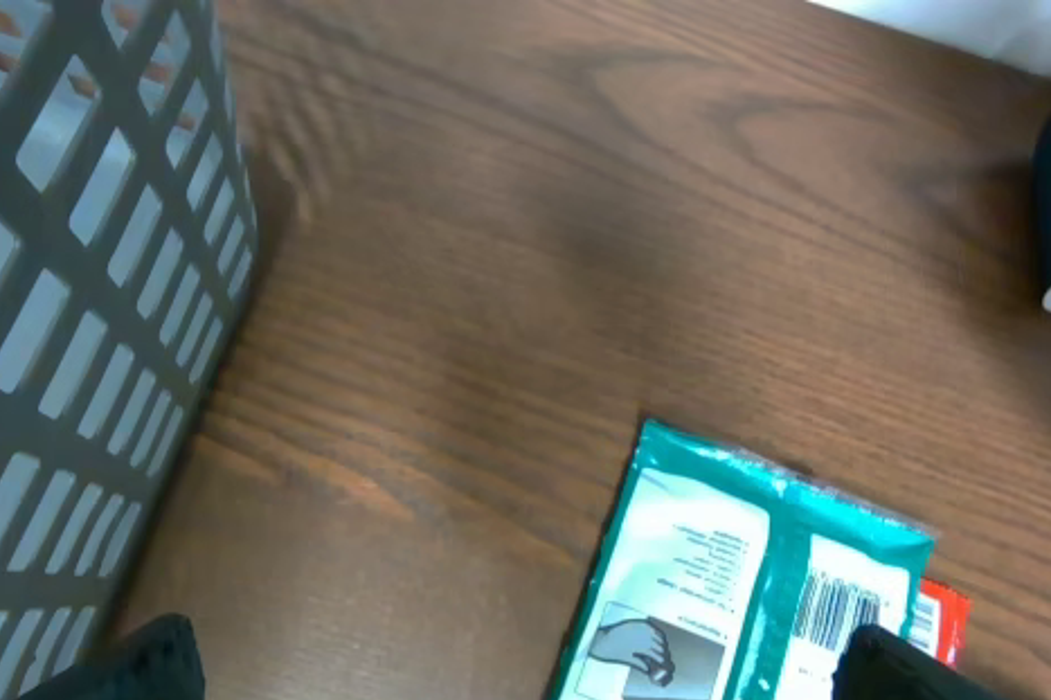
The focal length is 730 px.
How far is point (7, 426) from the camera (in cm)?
15.3
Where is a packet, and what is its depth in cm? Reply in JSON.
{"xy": [752, 563], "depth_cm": 30.7}
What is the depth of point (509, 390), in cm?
33.3
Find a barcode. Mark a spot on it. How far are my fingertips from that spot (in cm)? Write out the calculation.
Where the fingertips would meet: at (522, 665), depth ≈ 9.5 cm
Barcode: at (836, 604), depth ≈ 30.6 cm
Forward = object depth - fingertip depth = 30.6 - 9.5 = 21.1 cm
Right of the fingertips ≈ 13.0 cm
Down from the fingertips ≈ 4.9 cm
Distance = sqrt(forward^2 + right^2 + down^2) = sqrt(21.1^2 + 13.0^2 + 4.9^2) = 25.3 cm
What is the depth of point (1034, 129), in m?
0.42
